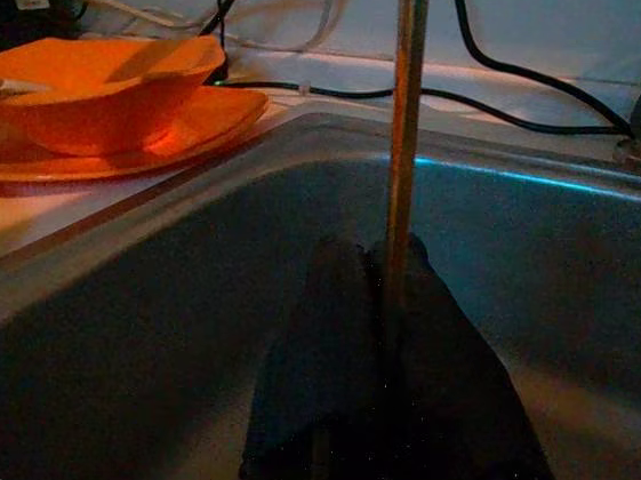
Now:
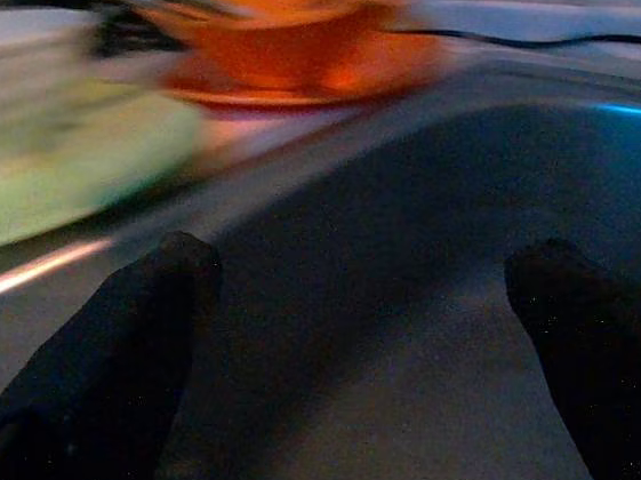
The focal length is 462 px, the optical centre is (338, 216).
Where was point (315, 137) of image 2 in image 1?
[121, 211]
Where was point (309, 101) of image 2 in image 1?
[120, 169]
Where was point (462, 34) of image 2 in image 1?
[294, 85]
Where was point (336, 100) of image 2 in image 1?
[151, 166]
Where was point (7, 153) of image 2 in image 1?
out of view
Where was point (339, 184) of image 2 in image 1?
[145, 260]
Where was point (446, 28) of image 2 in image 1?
[280, 78]
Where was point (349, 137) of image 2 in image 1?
[157, 208]
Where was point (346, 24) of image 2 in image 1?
[149, 94]
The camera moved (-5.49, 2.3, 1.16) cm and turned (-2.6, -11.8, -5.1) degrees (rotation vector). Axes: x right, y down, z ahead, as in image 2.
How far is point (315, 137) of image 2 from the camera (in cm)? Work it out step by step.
Same point in image 1: (121, 211)
Lens distortion: small
Corrected for the turn = (121, 211) rotated by (2.6, 11.8, 5.1) degrees = (230, 177)
Parallax in x = 230 - 315 = -85 px
Pixels from centre = 230 - 338 = -108 px
Depth = (focal length * move right - pixels from centre * move ahead) / parallax = (462 * (-5.49) - (-108) * 1.16) / (-85) = (-2536.38 - (-125.28)) / (-85) = -2411.1 / (-85) = 28.4 cm
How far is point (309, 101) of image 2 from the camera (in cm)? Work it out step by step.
Same point in image 1: (120, 169)
Lens distortion: small
Corrected for the turn = (120, 169) rotated by (2.6, 11.8, 5.1) degrees = (232, 138)
Parallax in x = 232 - 309 = -77 px
Pixels from centre = 232 - 338 = -106 px
Depth = (focal length * move right - pixels from centre * move ahead) / parallax = (462 * (-5.49) - (-106) * 1.16) / (-77) = (-2536.38 - (-122.96)) / (-77) = -2413.42 / (-77) = 31.3 cm
